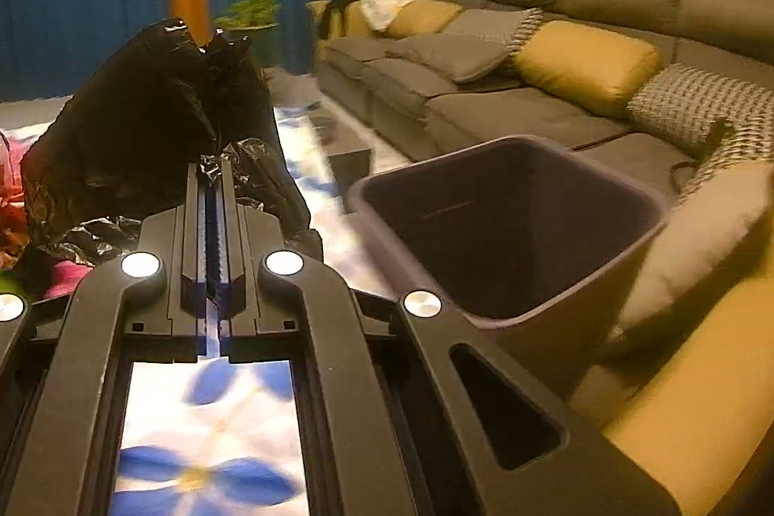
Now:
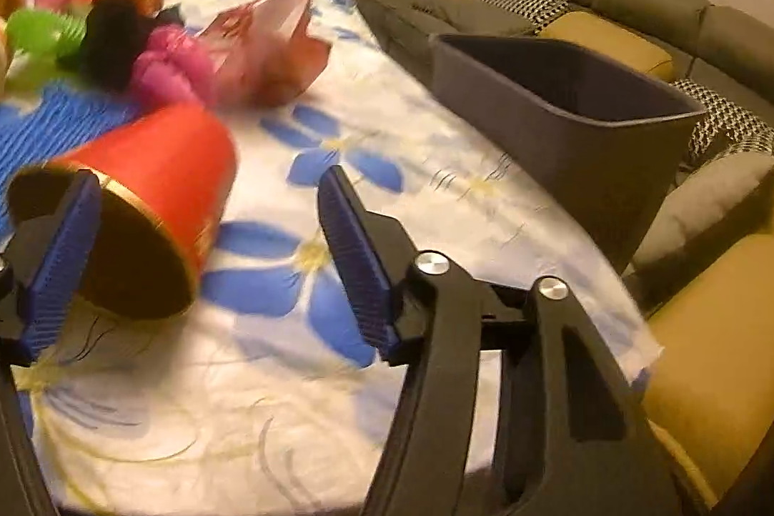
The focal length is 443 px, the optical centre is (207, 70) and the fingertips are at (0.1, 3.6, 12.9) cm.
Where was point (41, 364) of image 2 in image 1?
out of view
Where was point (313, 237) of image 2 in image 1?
[202, 460]
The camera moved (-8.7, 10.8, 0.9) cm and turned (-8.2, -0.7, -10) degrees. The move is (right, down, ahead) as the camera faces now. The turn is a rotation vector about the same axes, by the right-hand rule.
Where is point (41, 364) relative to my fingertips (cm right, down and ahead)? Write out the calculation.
In image 1: out of view, so can't triangulate
Depth by eye ≈ 11.8 cm
Right of the camera ≈ -5.6 cm
Down from the camera ≈ 10.0 cm
From the fingertips = (right, down, depth) − fingertips = (-5.6, 10.0, 11.8) − (0.1, 3.6, 12.9) = (-5.7, 6.4, -1.1) cm
Would closing now pinch that exact spot? no
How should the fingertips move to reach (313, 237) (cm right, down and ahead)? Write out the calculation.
In image 1: (202, 460)
Lens distortion: too large to triangulate
Depth by eye ≈ 19.6 cm
Right of the camera ≈ 5.0 cm
Down from the camera ≈ 8.0 cm
From the fingertips = (right, down, depth) − fingertips = (5.0, 8.0, 19.6) − (0.1, 3.6, 12.9) = (4.9, 4.4, 6.7) cm
Would closing now pinch that exact spot? no
